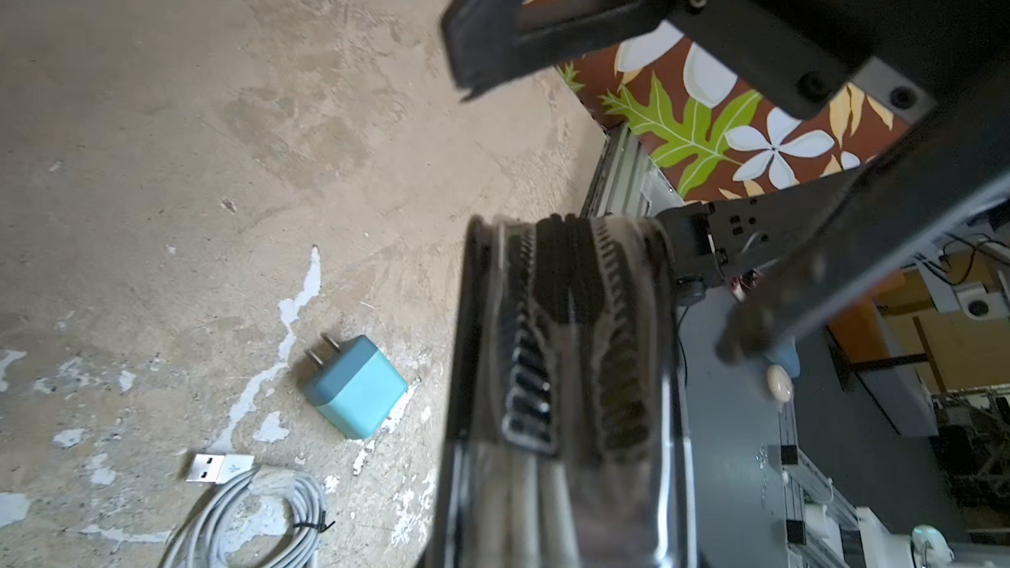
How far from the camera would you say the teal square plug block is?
25.1 cm
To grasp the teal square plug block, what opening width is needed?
4.8 cm
